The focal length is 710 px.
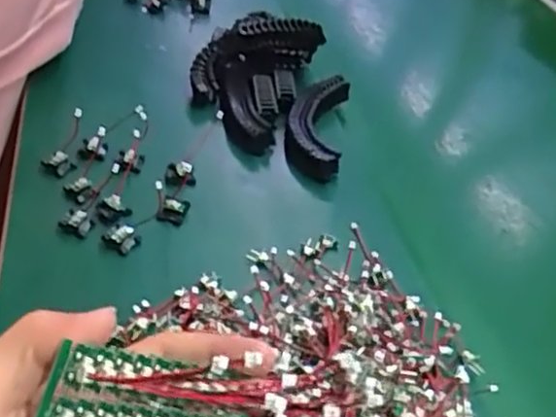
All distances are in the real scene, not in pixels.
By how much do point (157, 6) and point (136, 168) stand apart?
0.363 meters

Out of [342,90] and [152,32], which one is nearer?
[342,90]

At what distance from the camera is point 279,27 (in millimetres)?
694

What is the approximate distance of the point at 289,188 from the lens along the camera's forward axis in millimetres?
598

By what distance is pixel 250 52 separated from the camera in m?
0.707

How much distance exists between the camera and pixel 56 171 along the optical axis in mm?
576

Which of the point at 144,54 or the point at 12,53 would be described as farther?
the point at 144,54

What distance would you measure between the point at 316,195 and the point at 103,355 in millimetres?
369

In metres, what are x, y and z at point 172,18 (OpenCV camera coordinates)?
(-0.132, -0.236, 0.869)

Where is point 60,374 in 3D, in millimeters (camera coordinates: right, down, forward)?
(-70, 53, 228)

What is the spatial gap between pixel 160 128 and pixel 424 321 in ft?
0.968

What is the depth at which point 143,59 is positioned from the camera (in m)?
0.763

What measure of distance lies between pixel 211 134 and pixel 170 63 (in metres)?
0.145

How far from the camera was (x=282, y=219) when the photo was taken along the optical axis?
0.550 m

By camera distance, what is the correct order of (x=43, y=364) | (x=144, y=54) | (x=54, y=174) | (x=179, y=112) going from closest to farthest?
(x=43, y=364)
(x=54, y=174)
(x=179, y=112)
(x=144, y=54)

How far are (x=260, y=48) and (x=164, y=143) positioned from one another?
0.153m

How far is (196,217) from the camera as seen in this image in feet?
1.833

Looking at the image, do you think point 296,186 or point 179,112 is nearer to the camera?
point 296,186

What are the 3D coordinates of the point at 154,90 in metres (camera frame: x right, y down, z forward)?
(-0.123, -0.117, 0.695)

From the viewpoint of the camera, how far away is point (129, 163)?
586mm

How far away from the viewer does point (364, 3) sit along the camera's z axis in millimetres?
1899

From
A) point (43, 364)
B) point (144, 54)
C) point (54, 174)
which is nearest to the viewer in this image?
point (43, 364)

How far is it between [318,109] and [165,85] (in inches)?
6.28
